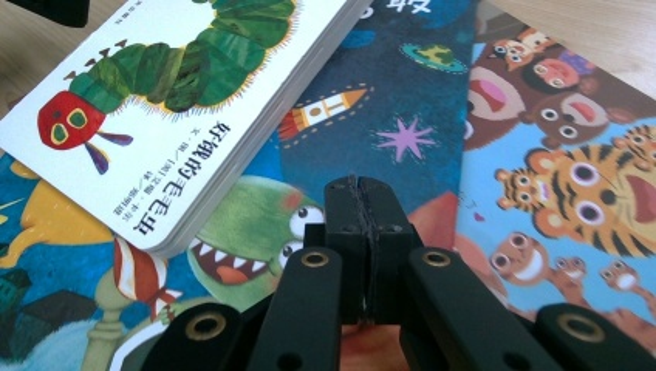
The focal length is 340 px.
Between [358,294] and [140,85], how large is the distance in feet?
0.466

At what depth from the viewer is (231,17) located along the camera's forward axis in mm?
166

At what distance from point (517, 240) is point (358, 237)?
71 mm

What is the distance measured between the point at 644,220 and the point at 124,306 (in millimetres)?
178

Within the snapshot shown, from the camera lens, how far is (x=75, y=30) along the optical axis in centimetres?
27.5

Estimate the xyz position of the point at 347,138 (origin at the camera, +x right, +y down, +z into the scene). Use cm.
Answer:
(0.8, -1.9, 13.6)

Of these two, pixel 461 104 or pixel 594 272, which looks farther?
pixel 461 104

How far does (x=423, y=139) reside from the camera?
0.129 meters

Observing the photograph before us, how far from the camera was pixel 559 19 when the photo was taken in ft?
0.607

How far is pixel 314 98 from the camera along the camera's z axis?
150 mm

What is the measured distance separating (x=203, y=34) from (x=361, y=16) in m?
0.079

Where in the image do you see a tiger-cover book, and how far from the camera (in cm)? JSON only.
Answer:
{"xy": [573, 163], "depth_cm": 12.2}

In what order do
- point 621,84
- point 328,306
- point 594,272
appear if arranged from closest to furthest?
point 328,306 → point 594,272 → point 621,84

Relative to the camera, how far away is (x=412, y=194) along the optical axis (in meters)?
0.120

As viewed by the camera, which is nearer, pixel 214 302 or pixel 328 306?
pixel 328 306

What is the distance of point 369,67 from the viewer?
153 mm

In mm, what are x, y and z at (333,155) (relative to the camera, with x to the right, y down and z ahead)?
(2, -12, 133)

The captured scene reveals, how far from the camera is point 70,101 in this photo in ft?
0.525
